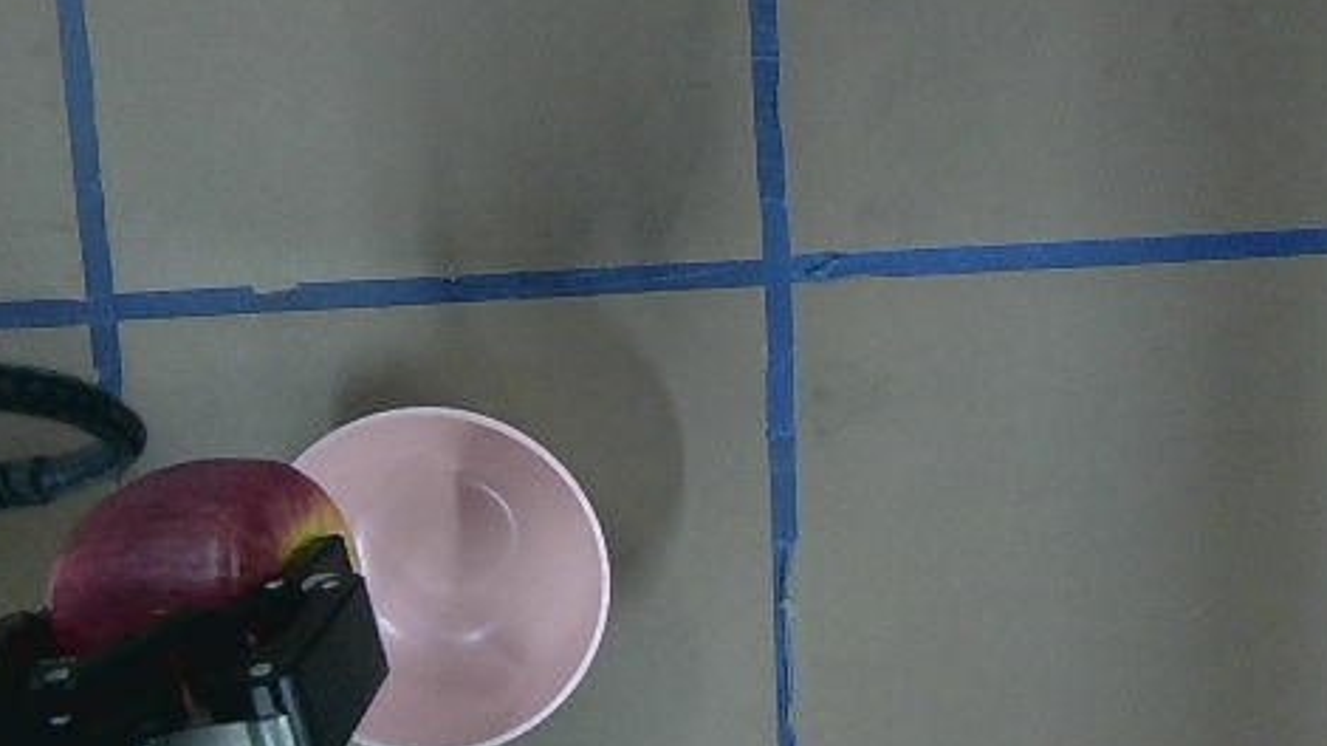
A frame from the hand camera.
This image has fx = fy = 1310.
Measured in 3D, the distance from the bowl at <472, 527> to the apple at <196, 532> is 0.178 m.
Of the pair the apple at <196, 532> and the bowl at <472, 527>, the one farther out is the bowl.
The longest measurement of the apple at <196, 532> is around 0.069 m.
